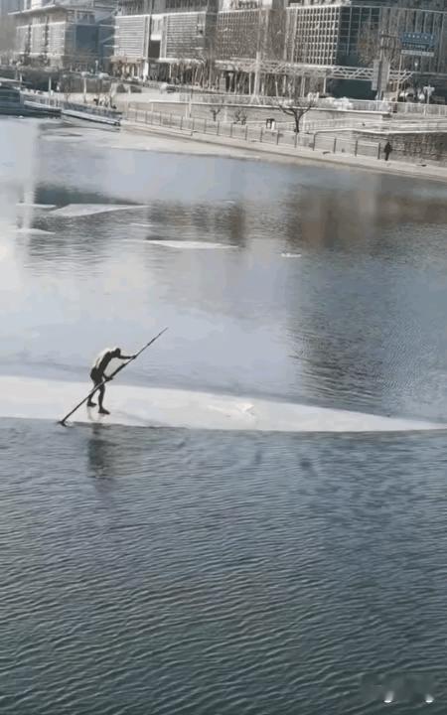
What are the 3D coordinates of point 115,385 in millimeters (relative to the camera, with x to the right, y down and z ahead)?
(-1742, 457, 21172)

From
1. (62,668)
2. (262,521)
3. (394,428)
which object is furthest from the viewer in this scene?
(394,428)

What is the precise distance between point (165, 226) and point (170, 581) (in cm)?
2768

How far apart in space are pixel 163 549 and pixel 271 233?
88.7 feet

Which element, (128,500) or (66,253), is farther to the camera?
(66,253)

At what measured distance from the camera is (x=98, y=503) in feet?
53.4

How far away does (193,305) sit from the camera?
28516 mm

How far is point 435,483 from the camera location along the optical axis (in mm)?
17656

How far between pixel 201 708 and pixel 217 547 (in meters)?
3.50

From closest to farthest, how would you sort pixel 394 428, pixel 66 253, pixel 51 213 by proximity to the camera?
pixel 394 428
pixel 66 253
pixel 51 213

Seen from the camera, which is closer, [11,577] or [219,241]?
[11,577]

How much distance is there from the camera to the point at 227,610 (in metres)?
13.6

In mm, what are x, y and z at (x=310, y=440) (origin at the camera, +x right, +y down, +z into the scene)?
(1275, 1217, 19219)

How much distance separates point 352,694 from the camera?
479 inches

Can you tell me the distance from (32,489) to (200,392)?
17.0ft

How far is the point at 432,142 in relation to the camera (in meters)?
79.9

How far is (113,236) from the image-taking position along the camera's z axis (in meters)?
38.0

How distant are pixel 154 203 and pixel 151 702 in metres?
37.4

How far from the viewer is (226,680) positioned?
40.2ft

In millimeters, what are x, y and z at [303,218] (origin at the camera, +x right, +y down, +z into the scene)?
(2796, -4846, 45812)

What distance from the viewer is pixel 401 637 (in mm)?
13312

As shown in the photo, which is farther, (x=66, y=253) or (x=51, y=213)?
(x=51, y=213)

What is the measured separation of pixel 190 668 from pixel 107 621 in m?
1.25
